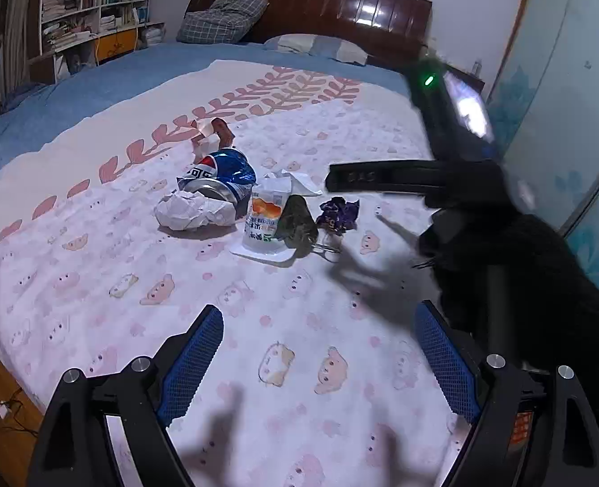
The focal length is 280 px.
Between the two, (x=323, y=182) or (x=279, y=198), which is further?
(x=323, y=182)

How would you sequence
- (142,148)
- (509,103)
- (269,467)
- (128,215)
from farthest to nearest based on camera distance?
(509,103) > (142,148) > (128,215) > (269,467)

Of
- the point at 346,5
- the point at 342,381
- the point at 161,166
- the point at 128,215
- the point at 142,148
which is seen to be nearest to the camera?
the point at 342,381

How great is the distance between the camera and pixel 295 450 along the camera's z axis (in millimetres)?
126

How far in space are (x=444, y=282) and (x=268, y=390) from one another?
0.440 feet

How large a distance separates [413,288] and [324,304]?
0.297 feet

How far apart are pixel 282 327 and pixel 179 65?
4.274 feet

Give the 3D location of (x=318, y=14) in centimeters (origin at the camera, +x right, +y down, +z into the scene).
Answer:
(10.3, -161.1, 144.1)

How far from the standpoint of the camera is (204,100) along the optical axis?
0.635 meters

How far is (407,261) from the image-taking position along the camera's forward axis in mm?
263

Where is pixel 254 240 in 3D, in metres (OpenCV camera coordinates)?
(-0.039, -0.003, 0.239)

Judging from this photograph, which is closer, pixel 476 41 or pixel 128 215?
pixel 128 215

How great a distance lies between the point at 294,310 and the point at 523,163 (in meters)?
1.441

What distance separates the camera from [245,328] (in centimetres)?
18.2

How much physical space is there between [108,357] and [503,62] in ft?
7.889

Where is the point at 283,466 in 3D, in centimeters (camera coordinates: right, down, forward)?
(-1.1, 12.5, 11.8)

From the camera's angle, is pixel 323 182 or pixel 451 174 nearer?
pixel 451 174

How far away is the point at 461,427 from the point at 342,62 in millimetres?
1704

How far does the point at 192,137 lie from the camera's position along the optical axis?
45.2 cm

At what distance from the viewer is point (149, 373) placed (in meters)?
0.068

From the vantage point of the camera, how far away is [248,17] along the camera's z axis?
4.748 feet

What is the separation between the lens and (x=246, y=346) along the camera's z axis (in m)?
0.172

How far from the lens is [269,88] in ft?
2.477
